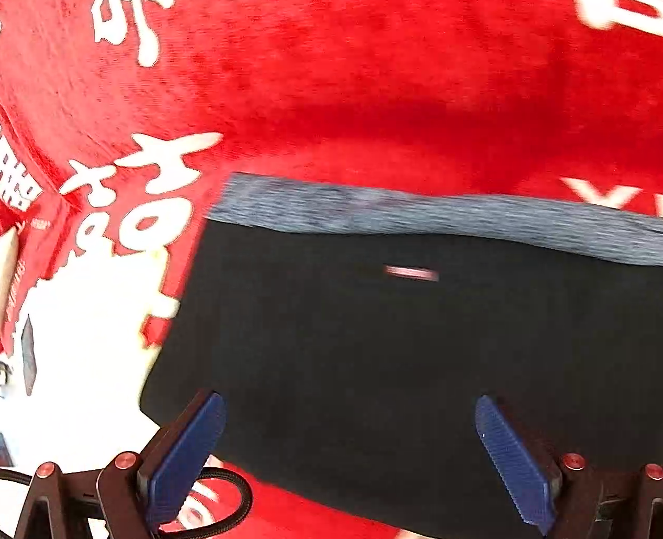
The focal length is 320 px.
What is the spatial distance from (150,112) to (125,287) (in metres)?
0.16

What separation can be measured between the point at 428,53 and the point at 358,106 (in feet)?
0.20

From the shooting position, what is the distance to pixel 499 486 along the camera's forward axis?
0.349 feet

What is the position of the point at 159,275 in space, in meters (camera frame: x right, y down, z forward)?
(-0.150, 0.003, 0.253)

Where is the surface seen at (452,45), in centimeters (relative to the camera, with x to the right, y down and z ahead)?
(6.1, -12.0, 13.1)

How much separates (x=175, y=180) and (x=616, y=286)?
383 mm

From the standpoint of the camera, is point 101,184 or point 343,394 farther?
point 101,184

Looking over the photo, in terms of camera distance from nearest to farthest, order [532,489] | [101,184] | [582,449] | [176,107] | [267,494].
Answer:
[532,489] → [582,449] → [267,494] → [176,107] → [101,184]

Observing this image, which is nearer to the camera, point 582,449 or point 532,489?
point 532,489

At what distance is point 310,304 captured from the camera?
0.17 meters

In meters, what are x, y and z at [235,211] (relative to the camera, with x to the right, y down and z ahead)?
(-0.063, -0.038, 0.204)

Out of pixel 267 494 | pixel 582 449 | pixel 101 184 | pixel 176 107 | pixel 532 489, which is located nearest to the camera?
pixel 532 489

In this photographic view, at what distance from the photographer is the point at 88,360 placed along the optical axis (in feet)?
0.81

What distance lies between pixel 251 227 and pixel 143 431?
17.6 centimetres

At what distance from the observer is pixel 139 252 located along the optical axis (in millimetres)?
285

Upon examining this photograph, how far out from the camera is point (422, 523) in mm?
110

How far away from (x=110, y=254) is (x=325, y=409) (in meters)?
0.31

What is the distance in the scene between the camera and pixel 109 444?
19.8 cm

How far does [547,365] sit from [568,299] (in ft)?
0.11

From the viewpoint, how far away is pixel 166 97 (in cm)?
21.7

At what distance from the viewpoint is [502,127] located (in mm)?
166

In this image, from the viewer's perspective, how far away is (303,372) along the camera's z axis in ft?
0.50

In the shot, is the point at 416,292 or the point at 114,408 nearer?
the point at 416,292
